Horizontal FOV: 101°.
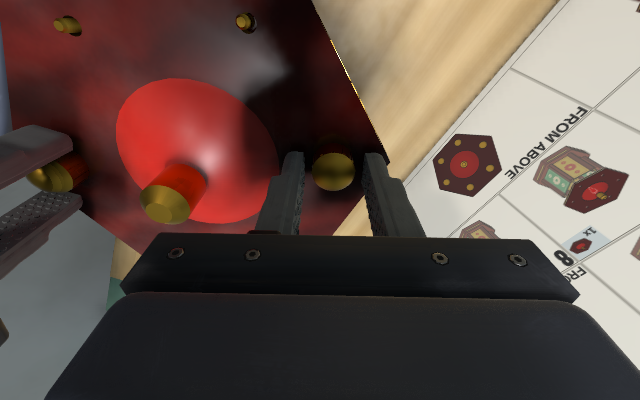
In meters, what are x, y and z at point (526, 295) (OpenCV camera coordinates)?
(0.049, 0.023, 0.063)

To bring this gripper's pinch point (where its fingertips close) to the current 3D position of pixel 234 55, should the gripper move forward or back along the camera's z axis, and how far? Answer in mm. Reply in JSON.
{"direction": "back", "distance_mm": 28}

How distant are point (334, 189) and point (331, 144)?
0.087 ft

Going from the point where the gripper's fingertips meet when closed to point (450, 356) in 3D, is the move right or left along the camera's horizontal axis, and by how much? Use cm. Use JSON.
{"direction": "right", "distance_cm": 1.6}

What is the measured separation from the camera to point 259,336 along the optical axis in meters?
0.05

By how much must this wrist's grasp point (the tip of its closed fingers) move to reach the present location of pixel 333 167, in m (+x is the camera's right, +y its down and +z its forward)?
(-0.001, 0.002, -0.016)

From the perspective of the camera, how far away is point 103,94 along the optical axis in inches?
5.76

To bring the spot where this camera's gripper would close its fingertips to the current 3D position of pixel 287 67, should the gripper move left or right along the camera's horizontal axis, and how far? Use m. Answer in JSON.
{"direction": "left", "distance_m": 0.025}

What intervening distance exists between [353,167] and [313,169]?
23mm

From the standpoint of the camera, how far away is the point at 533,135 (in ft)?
0.86

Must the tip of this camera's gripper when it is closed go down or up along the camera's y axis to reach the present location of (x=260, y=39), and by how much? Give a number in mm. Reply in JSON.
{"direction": "up", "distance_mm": 58}

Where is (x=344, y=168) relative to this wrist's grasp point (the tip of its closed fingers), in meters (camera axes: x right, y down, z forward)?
(0.005, 0.003, -0.015)

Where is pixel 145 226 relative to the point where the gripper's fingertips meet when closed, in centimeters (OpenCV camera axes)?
(-14.0, 4.0, 3.9)

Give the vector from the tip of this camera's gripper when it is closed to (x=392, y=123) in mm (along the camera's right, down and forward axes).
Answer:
(81, -75, 168)

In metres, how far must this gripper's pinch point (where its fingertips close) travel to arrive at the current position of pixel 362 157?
0.02

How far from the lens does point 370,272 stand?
6.8cm

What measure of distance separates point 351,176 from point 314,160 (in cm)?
2.3

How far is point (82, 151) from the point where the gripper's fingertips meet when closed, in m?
0.16

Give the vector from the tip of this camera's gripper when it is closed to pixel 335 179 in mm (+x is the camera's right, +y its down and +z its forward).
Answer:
(0, 9, -14)

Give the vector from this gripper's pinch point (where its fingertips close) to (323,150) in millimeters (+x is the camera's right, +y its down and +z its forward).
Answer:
(-6, -9, -8)
